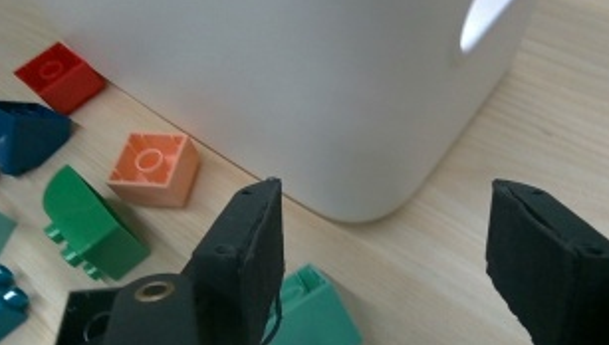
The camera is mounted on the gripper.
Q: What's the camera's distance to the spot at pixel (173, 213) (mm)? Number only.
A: 225
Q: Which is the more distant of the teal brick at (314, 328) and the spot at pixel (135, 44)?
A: spot at pixel (135, 44)
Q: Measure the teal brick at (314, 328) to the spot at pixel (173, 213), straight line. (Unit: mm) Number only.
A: 103
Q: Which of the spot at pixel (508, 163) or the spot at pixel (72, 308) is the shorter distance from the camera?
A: spot at pixel (72, 308)
